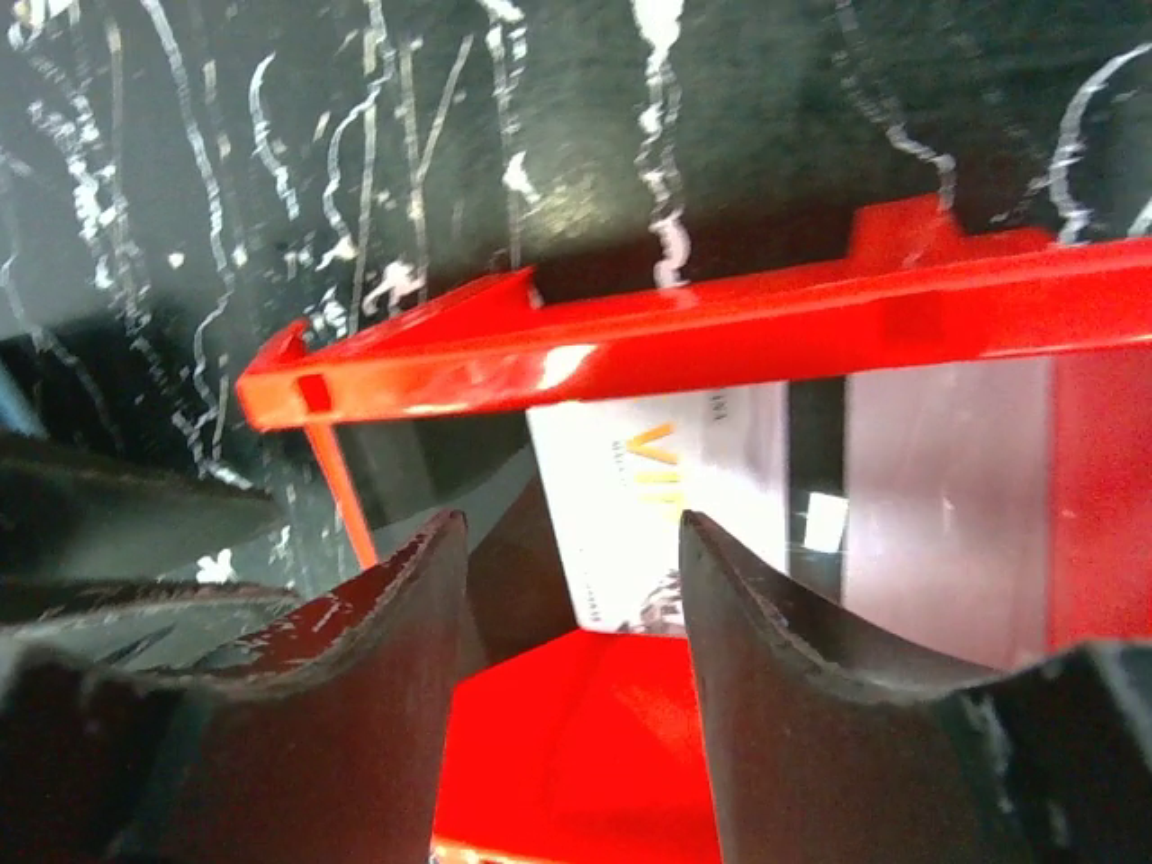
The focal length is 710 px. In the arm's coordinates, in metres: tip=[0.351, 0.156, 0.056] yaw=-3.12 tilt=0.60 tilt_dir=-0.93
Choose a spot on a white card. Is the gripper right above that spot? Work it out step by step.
White card: at (659, 504)
Going straight down, the gripper lands at: (627, 467)
Gap right in the picture ≈ 0.009 m
Gap up in the picture ≈ -0.008 m
Picture right, in the arm's axes = (cos(yaw), sin(yaw)) = (cos(-3.12), sin(-3.12)) = (-1.000, -0.022)
Picture up, in the arm's axes = (-sin(yaw), cos(yaw)) = (0.022, -1.000)
Move = gap right × picture right + gap up × picture up = 0.009 × (-1.000, -0.022) + (-0.008) × (0.022, -1.000) = (-0.009, 0.008) m
Target = tip + move = (0.351, 0.156) + (-0.009, 0.008) = (0.342, 0.164) m
Distance to move = √((-0.009)² + 0.008²) = 0.012 m
Lined up (within 0.02 m)? 0.012 < 0.02, so yes
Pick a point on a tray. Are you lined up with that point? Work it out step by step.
Tray: at (756, 324)
Going straight down, the gripper lands at: (627, 467)
Gap right in the picture ≈ 0.039 m
Gap up in the picture ≈ 0.055 m
Picture right, in the arm's axes = (cos(yaw), sin(yaw)) = (cos(-3.12), sin(-3.12)) = (-1.000, -0.022)
Picture up, in the arm's axes = (-sin(yaw), cos(yaw)) = (0.022, -1.000)
Move = gap right × picture right + gap up × picture up = 0.039 × (-1.000, -0.022) + 0.055 × (0.022, -1.000) = (-0.038, -0.056) m
Target = tip + move = (0.351, 0.156) + (-0.038, -0.056) = (0.313, 0.100) m
Distance to move = √((-0.038)² + (-0.056)²) = 0.068 m
Lined up (within 0.02 m)? 0.068 ≥ 0.02, so no
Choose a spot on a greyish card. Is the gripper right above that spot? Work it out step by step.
Greyish card: at (936, 477)
Going straight down, the gripper lands at: (627, 467)
Gap right in the picture ≈ 0.071 m
Gap up in the picture ≈ 0.007 m
Picture right, in the arm's axes = (cos(yaw), sin(yaw)) = (cos(-3.12), sin(-3.12)) = (-1.000, -0.022)
Picture up, in the arm's axes = (-sin(yaw), cos(yaw)) = (0.022, -1.000)
Move = gap right × picture right + gap up × picture up = 0.071 × (-1.000, -0.022) + 0.007 × (0.022, -1.000) = (-0.071, -0.009) m
Target = tip + move = (0.351, 0.156) + (-0.071, -0.009) = (0.280, 0.147) m
Distance to move = √((-0.071)² + (-0.009)²) = 0.072 m
Lined up (within 0.02 m)? 0.072 ≥ 0.02, so no
